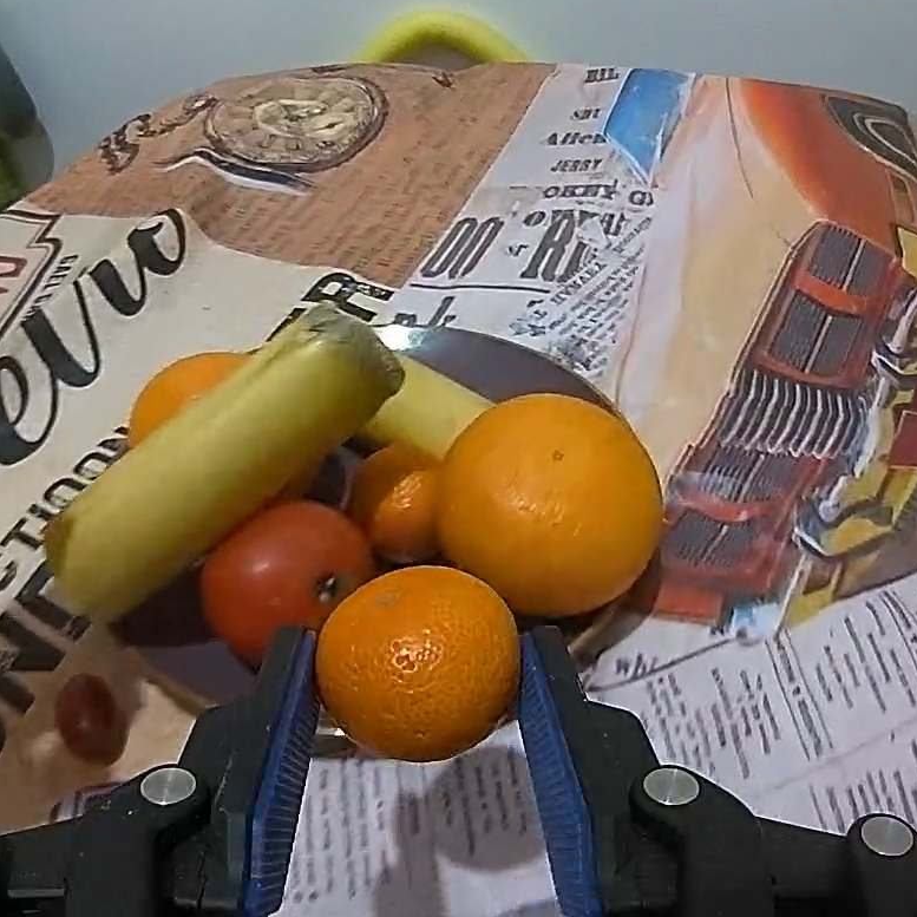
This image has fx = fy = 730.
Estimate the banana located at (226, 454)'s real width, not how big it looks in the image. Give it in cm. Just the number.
3.4
